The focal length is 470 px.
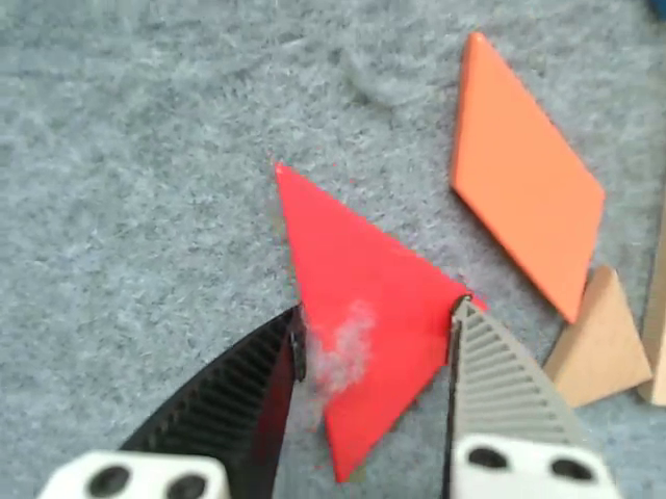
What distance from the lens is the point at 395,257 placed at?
0.390ft

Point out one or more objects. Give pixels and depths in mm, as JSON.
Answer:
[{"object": "red triangle", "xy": [364, 282], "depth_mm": 121}]

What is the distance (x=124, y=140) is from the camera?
11.9cm

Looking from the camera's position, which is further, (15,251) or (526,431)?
(15,251)

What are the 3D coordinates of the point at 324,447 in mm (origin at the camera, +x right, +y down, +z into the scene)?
(-3, 61, 145)

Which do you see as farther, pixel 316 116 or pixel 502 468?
pixel 316 116

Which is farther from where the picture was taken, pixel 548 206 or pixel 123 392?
pixel 123 392

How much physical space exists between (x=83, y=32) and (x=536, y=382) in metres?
0.128

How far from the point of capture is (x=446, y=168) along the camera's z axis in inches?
4.65

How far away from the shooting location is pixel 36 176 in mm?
123

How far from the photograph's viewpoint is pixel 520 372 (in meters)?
0.095

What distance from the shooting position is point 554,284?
116 millimetres

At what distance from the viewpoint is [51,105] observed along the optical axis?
11.8 centimetres

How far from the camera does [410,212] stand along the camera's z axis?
12.2 cm

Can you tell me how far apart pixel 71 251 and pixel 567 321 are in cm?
13.7

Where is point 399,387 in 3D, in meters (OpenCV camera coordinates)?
(0.018, 0.038, 0.129)

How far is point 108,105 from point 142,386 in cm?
8.0

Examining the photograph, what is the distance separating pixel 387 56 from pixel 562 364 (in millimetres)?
90
